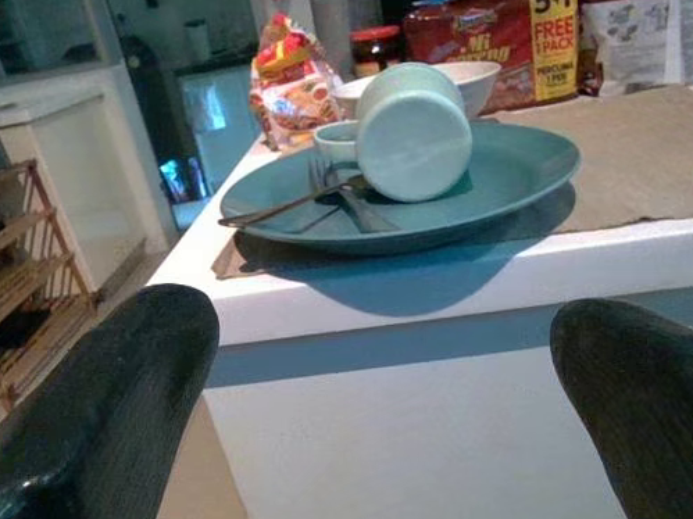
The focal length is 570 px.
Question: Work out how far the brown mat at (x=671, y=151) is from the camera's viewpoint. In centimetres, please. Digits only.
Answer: 41.3

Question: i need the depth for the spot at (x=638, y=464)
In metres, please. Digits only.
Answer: 0.079

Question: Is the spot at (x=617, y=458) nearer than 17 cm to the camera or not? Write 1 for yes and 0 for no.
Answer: 1

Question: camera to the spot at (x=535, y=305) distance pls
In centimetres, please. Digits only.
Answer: 31.9

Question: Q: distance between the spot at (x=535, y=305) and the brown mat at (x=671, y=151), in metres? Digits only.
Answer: 0.193

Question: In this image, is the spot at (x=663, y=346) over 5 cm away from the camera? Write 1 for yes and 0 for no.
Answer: 1

